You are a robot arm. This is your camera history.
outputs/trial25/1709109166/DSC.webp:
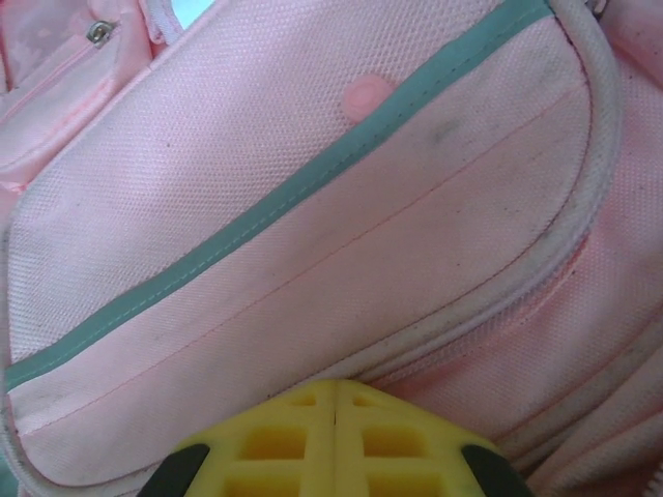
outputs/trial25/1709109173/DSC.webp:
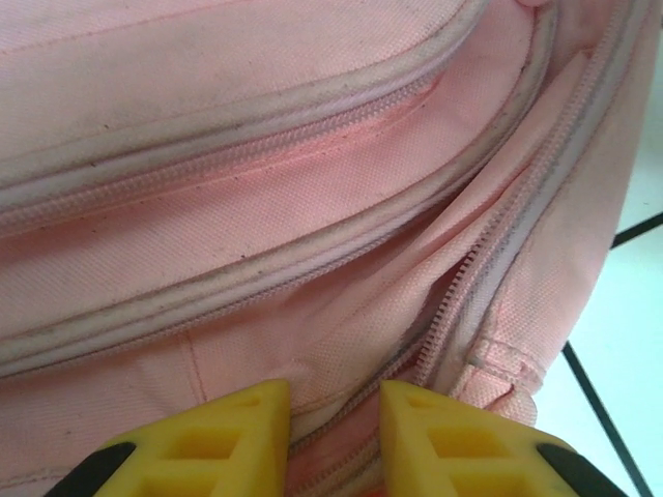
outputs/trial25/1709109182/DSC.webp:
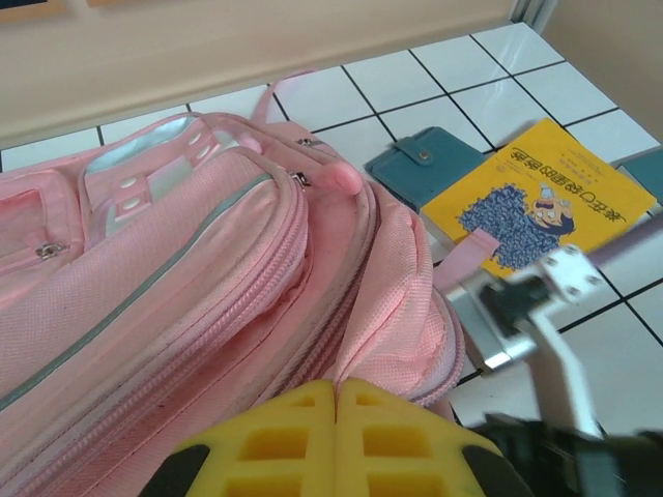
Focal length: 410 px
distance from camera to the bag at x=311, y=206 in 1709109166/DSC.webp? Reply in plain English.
Roughly 0.104 m.
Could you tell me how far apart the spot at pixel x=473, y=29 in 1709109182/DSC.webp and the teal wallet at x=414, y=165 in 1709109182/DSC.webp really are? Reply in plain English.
0.314 m or so.
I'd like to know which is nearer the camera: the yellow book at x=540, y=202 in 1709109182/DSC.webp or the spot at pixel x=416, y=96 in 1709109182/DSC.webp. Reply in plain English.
Should be the yellow book at x=540, y=202 in 1709109182/DSC.webp.
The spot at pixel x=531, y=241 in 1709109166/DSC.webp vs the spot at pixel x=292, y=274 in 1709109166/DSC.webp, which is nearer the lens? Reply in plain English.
The spot at pixel x=531, y=241 in 1709109166/DSC.webp is in front.
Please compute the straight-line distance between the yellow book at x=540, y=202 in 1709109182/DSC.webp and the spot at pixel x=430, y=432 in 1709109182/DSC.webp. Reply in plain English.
I'd say 0.397 m.
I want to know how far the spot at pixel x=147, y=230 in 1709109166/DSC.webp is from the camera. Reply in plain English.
Around 0.121 m.
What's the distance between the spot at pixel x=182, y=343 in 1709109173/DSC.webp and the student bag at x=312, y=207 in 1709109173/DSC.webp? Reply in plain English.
Roughly 0.045 m.
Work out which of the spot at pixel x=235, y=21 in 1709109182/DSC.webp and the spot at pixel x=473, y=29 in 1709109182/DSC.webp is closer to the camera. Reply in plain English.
The spot at pixel x=235, y=21 in 1709109182/DSC.webp is closest.
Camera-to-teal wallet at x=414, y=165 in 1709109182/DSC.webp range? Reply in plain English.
Looks like 0.422 m.
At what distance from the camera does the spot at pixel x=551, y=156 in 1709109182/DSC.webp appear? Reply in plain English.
It's 0.436 m away.
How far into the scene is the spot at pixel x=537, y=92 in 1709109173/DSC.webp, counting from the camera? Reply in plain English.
About 0.112 m from the camera.
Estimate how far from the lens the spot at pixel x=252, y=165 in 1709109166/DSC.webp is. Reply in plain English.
Maybe 0.110 m.
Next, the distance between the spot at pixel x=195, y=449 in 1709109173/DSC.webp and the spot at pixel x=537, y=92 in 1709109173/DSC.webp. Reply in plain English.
About 0.120 m.
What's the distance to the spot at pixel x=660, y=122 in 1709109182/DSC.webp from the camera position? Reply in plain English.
Estimated at 0.494 m.
